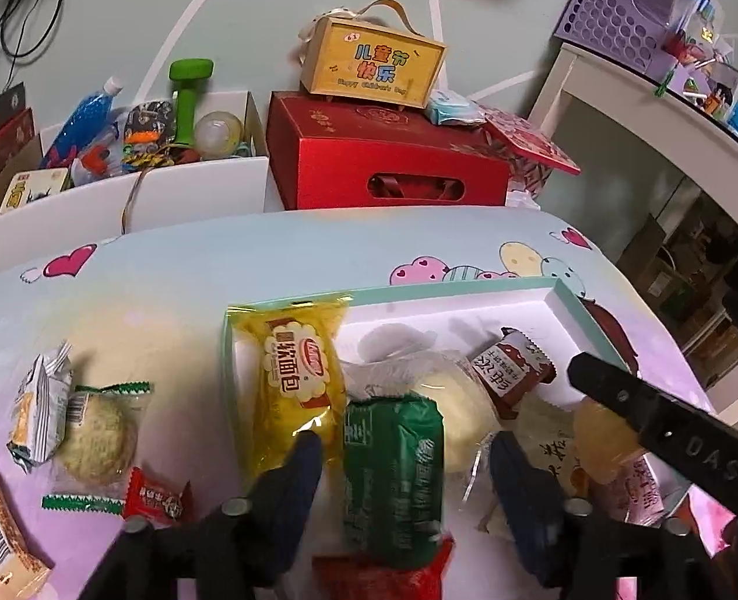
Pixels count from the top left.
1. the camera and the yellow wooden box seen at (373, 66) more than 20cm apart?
Yes.
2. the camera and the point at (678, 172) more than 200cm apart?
No.
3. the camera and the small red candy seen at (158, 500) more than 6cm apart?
Yes.
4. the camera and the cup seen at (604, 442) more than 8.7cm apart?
Yes.
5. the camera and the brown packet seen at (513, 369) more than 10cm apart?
Yes.
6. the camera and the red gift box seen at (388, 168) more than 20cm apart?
Yes.
